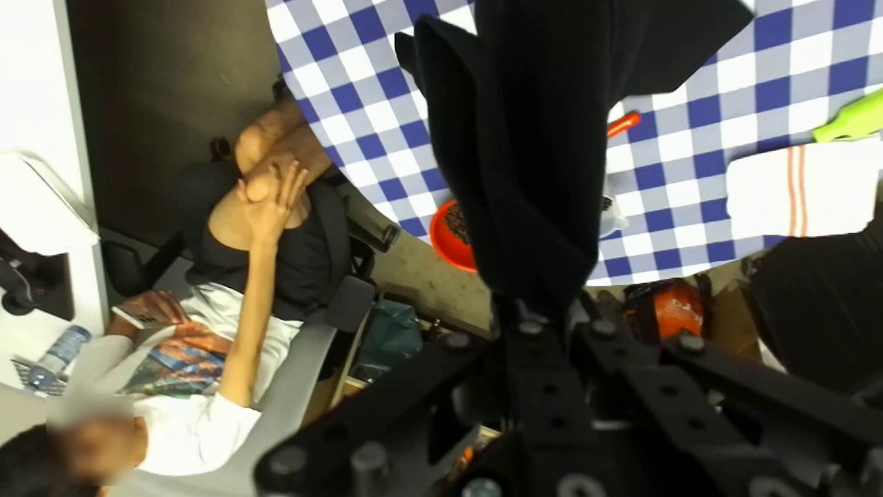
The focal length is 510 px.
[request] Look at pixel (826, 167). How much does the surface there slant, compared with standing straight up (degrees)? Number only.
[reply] 80
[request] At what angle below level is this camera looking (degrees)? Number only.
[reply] 47
